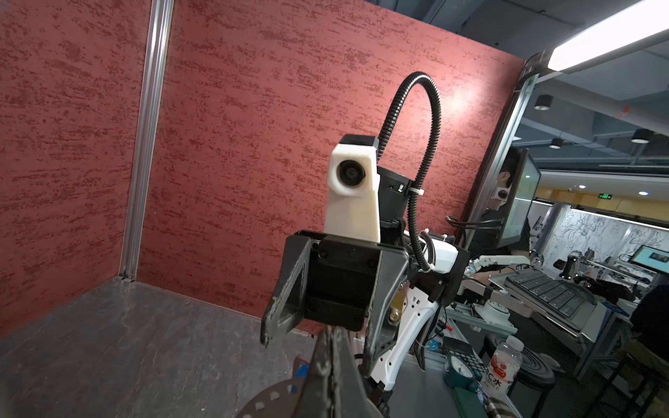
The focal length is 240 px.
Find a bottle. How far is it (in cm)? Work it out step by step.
Location: (507, 357)
Opposite edges: (488, 396), (518, 338)
Span in the image = sqrt((518 - 488)^2 + (396 - 338)^2) = 65 px
Actual span ≈ 18.4 cm
Distance = focal length * actual span / span in the image = 240 * 18.4 / 65 = 67.9 cm
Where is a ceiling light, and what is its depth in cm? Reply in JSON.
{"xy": [609, 35], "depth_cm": 45.4}
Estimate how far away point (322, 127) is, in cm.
70.7
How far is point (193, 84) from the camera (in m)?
0.689
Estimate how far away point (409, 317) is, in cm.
47.6
